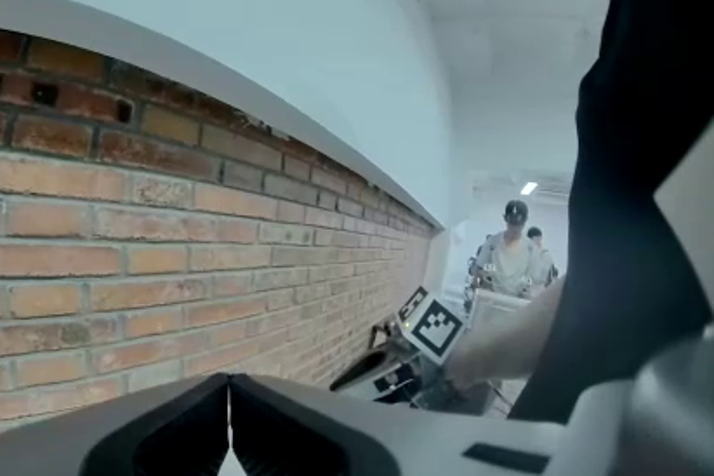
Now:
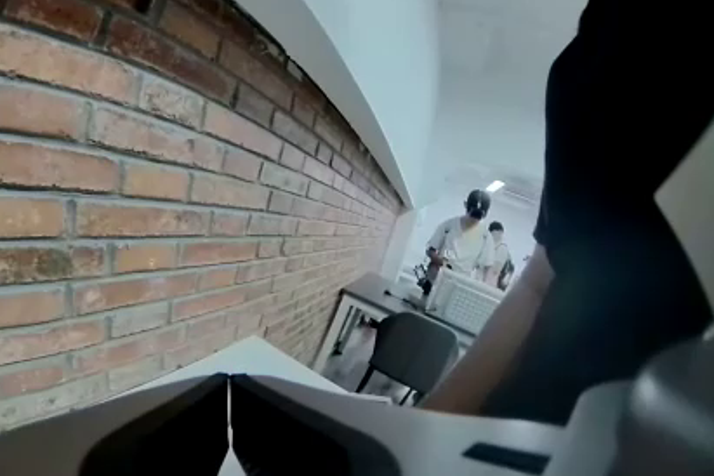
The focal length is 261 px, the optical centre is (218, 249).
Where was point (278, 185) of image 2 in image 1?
[280, 240]
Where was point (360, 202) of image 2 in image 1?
[380, 236]
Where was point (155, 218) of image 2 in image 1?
[159, 289]
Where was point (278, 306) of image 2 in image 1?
[299, 353]
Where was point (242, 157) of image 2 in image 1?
[237, 223]
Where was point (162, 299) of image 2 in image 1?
[173, 357]
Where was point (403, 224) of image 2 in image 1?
[438, 247]
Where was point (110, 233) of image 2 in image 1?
[120, 306]
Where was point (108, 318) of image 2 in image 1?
[125, 376]
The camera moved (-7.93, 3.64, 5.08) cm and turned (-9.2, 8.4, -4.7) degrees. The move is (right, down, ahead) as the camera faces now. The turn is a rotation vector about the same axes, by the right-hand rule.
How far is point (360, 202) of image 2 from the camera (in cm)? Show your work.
Match in image 1: (380, 236)
Lens distortion: too large to triangulate
Depth ≈ 119.9 cm
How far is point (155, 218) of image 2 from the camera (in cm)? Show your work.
Match in image 1: (159, 289)
Lens distortion: small
Corrected for the turn = (159, 289) rotated by (9.2, -8.4, 4.7) degrees = (116, 241)
Parallax in x = 116 − 155 = -39 px
Pixels from centre = 116 − 218 = -102 px
Depth = (focal length × move right − pixels from centre × move ahead) ÷ parallax = (261 × (-7.93) − (-102) × 5.08) ÷ (-39) = (-2069.73 − (-518.16)) ÷ (-39) = -1551.57 ÷ (-39) = 39.8 cm
